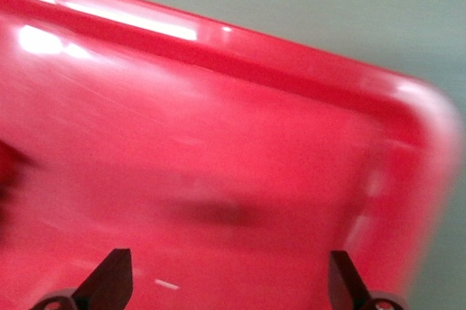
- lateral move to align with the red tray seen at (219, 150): 0.8 cm to the left.
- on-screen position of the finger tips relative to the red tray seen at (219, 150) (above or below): Below.
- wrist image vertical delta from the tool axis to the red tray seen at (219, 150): 5.4 cm up.
